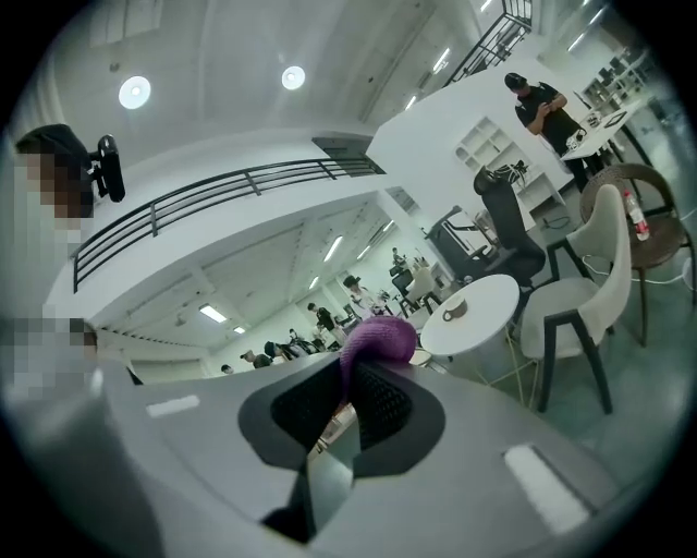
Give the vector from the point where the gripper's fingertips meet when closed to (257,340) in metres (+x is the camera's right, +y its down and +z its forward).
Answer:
(-2.975, 2.132, 4.722)

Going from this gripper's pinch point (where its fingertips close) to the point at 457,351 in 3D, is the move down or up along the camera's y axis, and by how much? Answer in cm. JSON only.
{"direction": "down", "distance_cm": 21.4}

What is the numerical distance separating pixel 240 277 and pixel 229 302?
3.060 feet

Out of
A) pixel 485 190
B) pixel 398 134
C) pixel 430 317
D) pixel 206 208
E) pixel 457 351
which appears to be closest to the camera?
pixel 457 351

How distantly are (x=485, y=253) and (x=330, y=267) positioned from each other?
4335 mm

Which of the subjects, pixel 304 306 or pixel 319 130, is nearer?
pixel 319 130

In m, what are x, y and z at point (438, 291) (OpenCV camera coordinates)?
(0.826, 0.162, 1.412)

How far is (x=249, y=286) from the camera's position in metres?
3.35

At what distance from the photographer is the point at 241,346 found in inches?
180.21

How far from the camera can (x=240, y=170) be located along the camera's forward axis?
6.958ft

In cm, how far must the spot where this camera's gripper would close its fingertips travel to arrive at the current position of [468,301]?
85.4

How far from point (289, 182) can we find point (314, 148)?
1.76 meters

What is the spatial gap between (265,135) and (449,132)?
372.1 centimetres

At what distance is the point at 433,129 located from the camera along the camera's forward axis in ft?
7.82

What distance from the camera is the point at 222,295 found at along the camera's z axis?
286.9cm

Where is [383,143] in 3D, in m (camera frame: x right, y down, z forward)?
(0.830, -3.071, 3.262)

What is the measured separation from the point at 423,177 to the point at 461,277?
2.27 metres

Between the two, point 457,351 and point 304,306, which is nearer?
point 457,351

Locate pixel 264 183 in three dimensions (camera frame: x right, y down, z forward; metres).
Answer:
(-1.335, -1.429, 2.269)

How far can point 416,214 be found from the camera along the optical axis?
17.550 feet

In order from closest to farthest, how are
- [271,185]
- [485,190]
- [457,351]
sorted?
1. [457,351]
2. [485,190]
3. [271,185]

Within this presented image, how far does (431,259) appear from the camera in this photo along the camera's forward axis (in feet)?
9.93

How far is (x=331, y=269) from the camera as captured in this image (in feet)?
18.19

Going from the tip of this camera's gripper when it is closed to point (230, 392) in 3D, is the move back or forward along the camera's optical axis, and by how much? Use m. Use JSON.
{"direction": "back", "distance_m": 0.055}

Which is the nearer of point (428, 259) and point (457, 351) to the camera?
point (457, 351)

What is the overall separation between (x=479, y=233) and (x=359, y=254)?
12.997 feet

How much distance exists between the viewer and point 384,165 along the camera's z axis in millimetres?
3570
